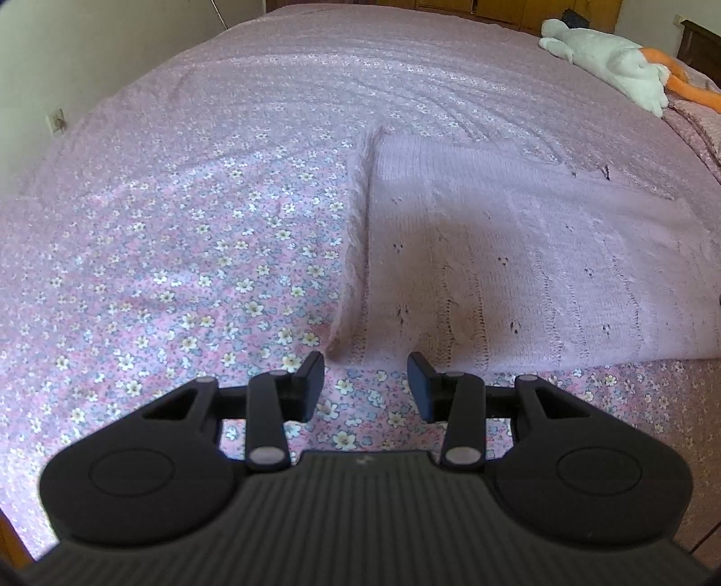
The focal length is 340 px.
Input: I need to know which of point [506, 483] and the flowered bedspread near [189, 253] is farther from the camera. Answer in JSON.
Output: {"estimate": "flowered bedspread near [189, 253]"}
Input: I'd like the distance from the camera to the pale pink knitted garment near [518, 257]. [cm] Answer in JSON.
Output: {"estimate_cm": 23.5}
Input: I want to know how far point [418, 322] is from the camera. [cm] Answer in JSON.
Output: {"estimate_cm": 20.0}
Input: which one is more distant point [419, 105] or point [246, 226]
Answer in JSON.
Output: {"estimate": "point [419, 105]"}
